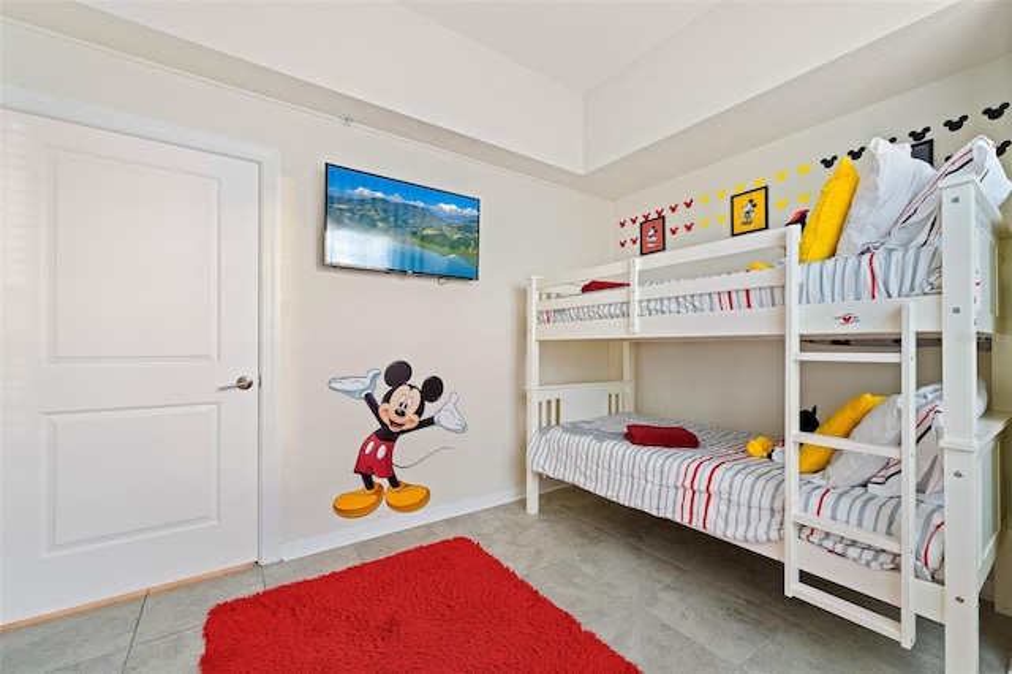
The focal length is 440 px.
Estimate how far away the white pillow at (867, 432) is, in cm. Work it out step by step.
Edge pixels: (900, 396), (826, 483)
Real size ~ 39.1 cm
Apparent size = sqrt((900 - 826)**2 + (483 - 396)**2) = 114 px
Distance from the camera = focal length * real size / apparent size = 440 * 39.1 / 114 = 150.9 cm
